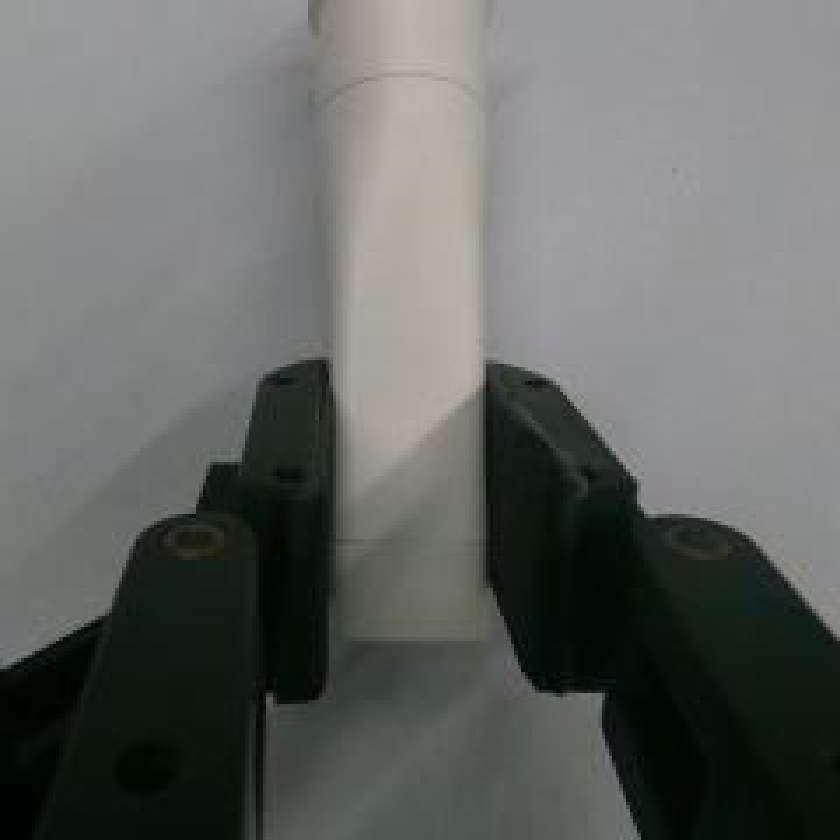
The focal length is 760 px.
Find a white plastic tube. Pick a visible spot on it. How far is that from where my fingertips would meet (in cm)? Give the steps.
Where the fingertips would meet: at (414, 470), depth ≈ 11.4 cm
White plastic tube: at (397, 92), depth ≈ 8.6 cm
Ahead = object depth - fingertip depth = 8.6 - 11.4 = -2.8 cm
Right of the fingertips ≈ -0.4 cm
Down from the fingertips ≈ -4.5 cm
Straight-line distance = sqrt(ahead^2 + right^2 + down^2) = sqrt((-2.8)^2 + (-0.4)^2 + (-4.5)^2) = 5.3 cm
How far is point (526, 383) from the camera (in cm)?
9.1
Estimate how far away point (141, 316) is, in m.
0.116
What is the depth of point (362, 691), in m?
0.109
